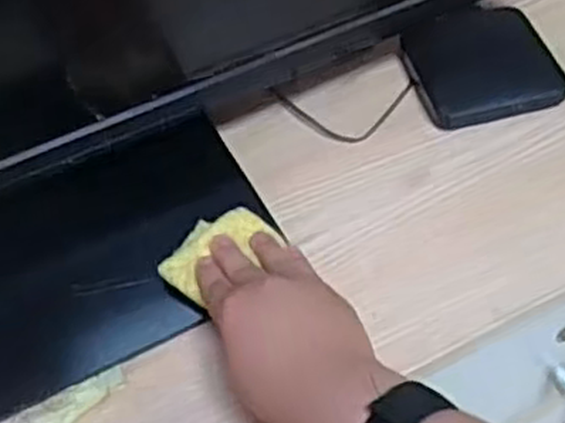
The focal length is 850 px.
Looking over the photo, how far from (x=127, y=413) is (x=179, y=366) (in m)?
0.044

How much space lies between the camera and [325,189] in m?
0.645

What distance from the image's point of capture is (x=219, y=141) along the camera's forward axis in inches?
25.90

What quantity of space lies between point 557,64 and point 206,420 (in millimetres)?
400

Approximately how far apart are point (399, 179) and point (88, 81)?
0.881ft

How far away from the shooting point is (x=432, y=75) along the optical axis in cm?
70.6

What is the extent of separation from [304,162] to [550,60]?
0.731ft

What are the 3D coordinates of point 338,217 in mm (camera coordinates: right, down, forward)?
(42, 5, 636)

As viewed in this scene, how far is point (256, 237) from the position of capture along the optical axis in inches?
23.08

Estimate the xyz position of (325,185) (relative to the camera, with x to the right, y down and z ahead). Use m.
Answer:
(0.033, -0.020, 0.649)

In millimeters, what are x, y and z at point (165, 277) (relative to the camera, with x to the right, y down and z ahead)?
(-78, 44, 569)

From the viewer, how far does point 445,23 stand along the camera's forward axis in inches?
29.18

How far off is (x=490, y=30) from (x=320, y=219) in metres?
0.240

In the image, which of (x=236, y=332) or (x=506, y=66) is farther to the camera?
(x=506, y=66)

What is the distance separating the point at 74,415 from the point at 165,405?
5.7 cm

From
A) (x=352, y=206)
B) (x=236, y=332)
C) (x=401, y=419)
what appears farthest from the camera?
(x=352, y=206)

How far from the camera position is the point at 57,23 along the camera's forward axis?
69.3cm

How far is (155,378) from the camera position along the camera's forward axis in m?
0.553

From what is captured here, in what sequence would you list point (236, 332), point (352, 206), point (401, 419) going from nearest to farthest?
point (401, 419) < point (236, 332) < point (352, 206)

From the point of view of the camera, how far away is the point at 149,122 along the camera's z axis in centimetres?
59.2

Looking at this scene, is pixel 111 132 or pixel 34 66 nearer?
pixel 111 132

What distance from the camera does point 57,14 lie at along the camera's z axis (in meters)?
0.692

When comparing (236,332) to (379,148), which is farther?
(379,148)
